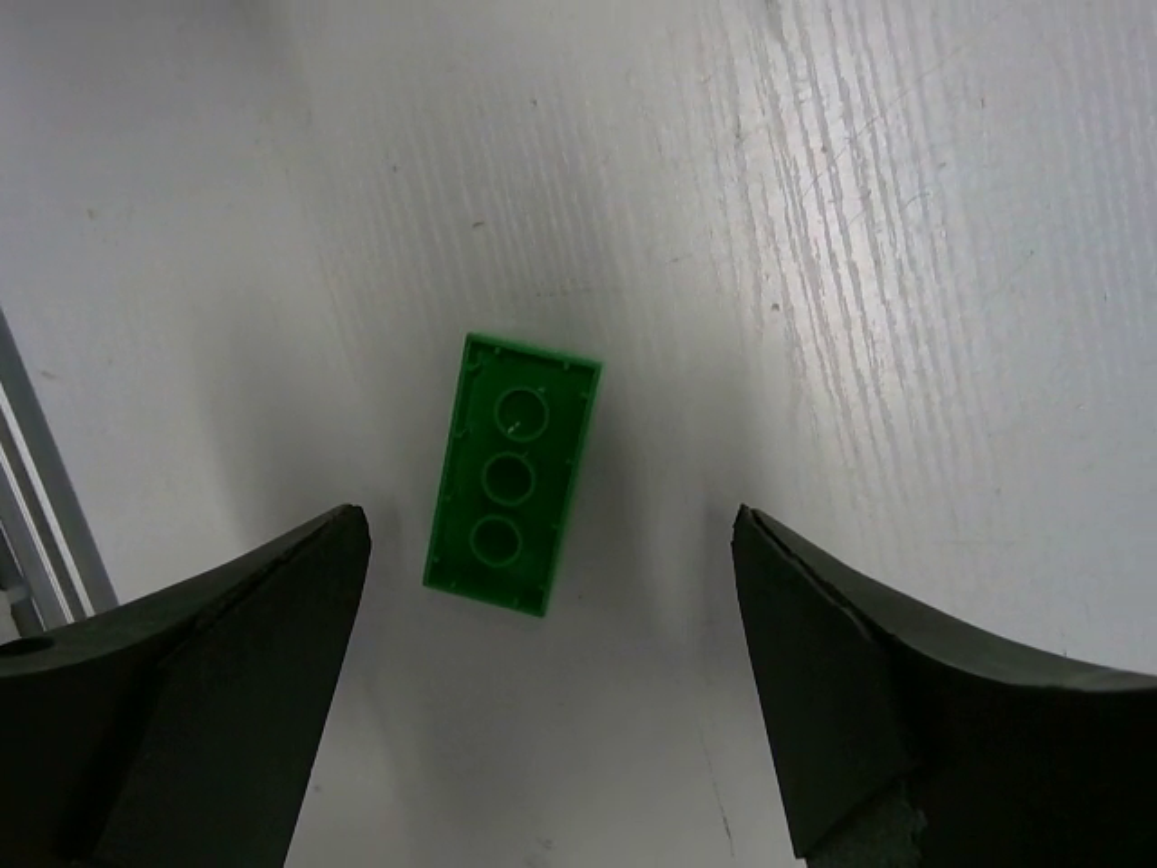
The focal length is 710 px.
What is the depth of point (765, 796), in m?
0.19
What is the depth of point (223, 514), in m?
0.19
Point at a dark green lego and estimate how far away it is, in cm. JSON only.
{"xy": [525, 402], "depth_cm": 16.6}
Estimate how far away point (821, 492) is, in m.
0.17
